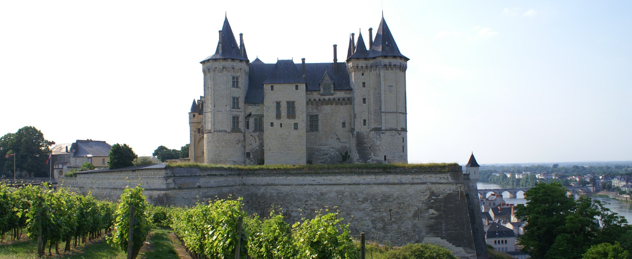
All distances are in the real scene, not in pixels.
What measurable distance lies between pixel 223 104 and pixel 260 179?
879 cm

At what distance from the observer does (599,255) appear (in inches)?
1007

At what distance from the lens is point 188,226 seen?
53.2 feet

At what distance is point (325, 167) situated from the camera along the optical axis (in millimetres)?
31000

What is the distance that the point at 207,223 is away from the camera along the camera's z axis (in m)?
13.7

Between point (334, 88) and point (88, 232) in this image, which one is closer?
point (88, 232)

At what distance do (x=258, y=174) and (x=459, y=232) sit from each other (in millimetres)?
14372

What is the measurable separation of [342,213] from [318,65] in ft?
53.2

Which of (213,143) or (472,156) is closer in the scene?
(213,143)

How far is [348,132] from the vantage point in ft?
126

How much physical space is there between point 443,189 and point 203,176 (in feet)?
53.9

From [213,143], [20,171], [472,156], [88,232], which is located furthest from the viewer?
[20,171]

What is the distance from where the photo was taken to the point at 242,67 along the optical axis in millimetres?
37562

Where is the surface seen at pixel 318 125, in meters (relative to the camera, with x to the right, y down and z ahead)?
(0.23, -0.38, 38.84)

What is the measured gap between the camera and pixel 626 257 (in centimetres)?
2547

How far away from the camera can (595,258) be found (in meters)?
25.8

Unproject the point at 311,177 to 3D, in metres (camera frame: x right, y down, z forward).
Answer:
(-0.33, 3.44, 30.91)

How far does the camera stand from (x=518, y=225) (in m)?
67.1

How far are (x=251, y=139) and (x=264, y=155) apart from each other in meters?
2.05

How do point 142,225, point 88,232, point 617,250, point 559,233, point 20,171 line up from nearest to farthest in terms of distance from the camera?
point 142,225
point 88,232
point 617,250
point 559,233
point 20,171

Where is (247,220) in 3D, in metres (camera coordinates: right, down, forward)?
(-2.33, 3.10, 14.76)

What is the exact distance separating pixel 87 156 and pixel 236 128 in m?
31.0

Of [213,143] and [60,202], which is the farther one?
[213,143]
